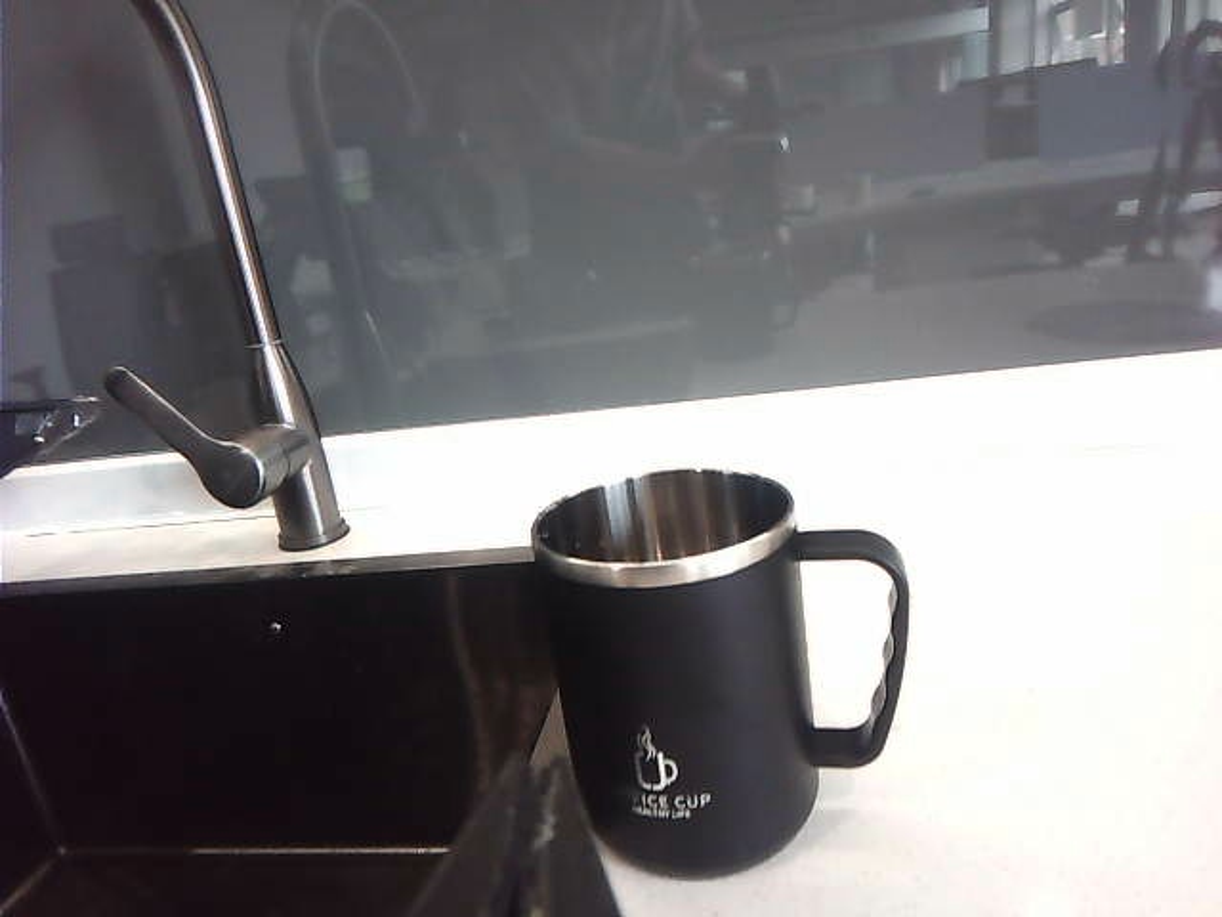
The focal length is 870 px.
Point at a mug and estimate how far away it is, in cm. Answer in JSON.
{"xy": [690, 669], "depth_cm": 24.6}
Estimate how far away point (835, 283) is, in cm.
58.6
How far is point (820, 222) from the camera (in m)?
0.57
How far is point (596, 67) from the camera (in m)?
0.56
